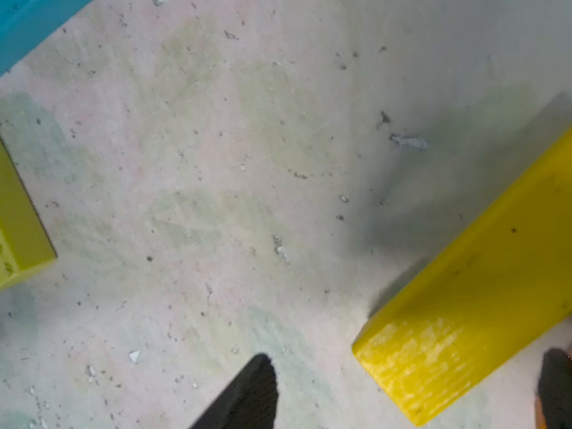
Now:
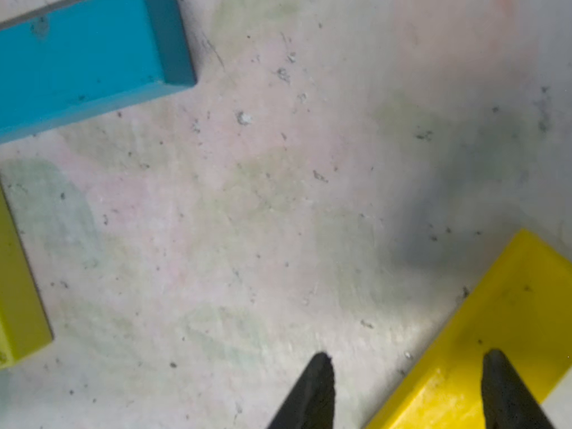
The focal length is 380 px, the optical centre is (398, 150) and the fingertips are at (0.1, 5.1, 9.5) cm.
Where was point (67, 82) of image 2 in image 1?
out of view
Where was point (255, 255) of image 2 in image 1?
[194, 132]
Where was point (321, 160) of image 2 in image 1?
[228, 18]
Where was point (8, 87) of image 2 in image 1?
out of view
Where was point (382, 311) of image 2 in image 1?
[311, 158]
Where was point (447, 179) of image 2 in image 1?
[343, 0]
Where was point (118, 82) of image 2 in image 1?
out of view
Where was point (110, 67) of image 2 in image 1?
out of view
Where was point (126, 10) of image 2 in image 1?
out of view
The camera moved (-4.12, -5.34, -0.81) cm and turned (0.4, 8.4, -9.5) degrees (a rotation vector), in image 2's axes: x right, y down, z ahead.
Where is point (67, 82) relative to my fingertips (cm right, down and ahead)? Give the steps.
Same point in image 1: out of view, so can't triangulate
Depth ≈ 12.1 cm
Right of the camera ≈ -10.6 cm
Down from the camera ≈ -2.0 cm
From the fingertips = (right, down, depth) - fingertips = (-10.6, -2.0, 12.1) - (0.1, 5.1, 9.5) = (-10.7, -7.1, 2.6) cm
Between the fingers? no
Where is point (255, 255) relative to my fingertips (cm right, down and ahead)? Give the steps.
Same point in image 1: (194, 132)
Lens distortion: small
Without the rotation = (194, 132) rotated by (-0.4, -8.4, 9.5) degrees = (122, 92)
Parallax in y = 92 - 255 = -163 px
Pixels from centre = 92 - 150 = -58 px
Depth = (focal length · move down - pixels from centre · move ahead) / parallax = (380 · (-5.34) - (-58) · (-0.81)) / (-163) = (-2029.2 - 46.98) / (-163) = -2076.18 / (-163) = 12.7 cm
Right of the camera ≈ -4.8 cm
Down from the camera ≈ 3.3 cm
From the fingertips = (right, down, depth) - fingertips = (-4.8, 3.3, 12.7) - (0.1, 5.1, 9.5) = (-4.9, -1.8, 3.2) cm
Between the fingers? no
